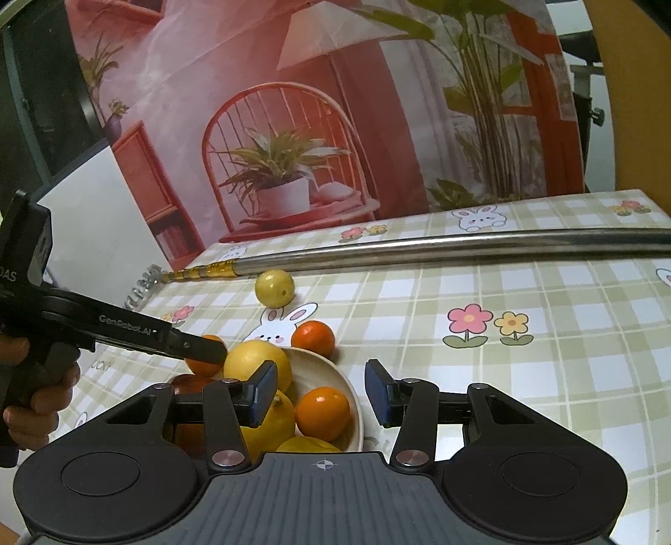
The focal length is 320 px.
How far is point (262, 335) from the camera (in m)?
0.36
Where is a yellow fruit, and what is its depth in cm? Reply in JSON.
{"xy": [243, 360], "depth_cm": 22.7}
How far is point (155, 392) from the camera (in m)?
0.08
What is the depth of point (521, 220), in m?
0.36
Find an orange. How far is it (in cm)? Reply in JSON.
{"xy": [322, 411], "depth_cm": 19.4}
